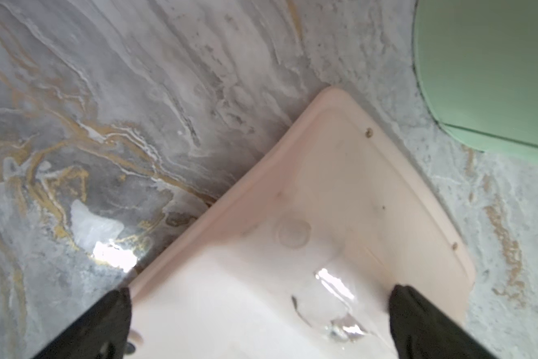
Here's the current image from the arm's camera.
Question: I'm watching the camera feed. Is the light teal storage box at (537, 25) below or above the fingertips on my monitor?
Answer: In the frame, the light teal storage box at (537, 25) is above the fingertips.

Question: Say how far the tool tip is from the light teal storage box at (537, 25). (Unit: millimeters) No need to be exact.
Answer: Right now, the light teal storage box is 108 millimeters from the gripper tips.

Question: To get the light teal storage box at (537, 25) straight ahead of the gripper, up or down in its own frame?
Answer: In gripper coordinates, pointing straight at the light teal storage box at (537, 25) requires the gripper to move up.

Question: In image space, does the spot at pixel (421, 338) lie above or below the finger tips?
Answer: In the shot, the spot at pixel (421, 338) is below the finger tips.

